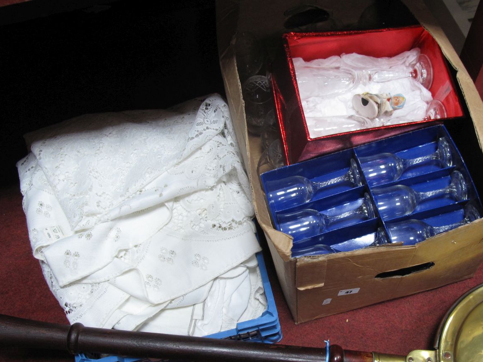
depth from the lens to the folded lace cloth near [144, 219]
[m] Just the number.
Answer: 0.994
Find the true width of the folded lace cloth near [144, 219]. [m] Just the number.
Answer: 0.387
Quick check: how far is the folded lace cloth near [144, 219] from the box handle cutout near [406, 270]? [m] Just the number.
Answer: 0.406
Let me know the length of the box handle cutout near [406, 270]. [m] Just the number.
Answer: 0.091
